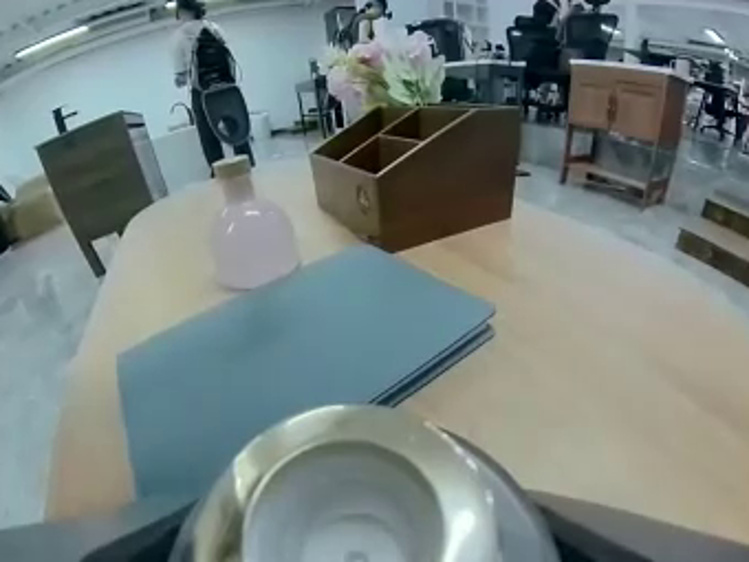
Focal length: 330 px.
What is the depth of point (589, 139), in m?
1.87
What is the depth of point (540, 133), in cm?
221.7
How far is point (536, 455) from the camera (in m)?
0.14
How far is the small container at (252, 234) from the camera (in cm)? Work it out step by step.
Actual size ≈ 6.4 cm
Edges: (211, 228), (285, 215)
Apparent size = √((285 − 211)² + (228 − 215)²) = 75 px
Depth = focal length × actual size ÷ apparent size = 330 × 6.4 ÷ 75 = 28.2 cm
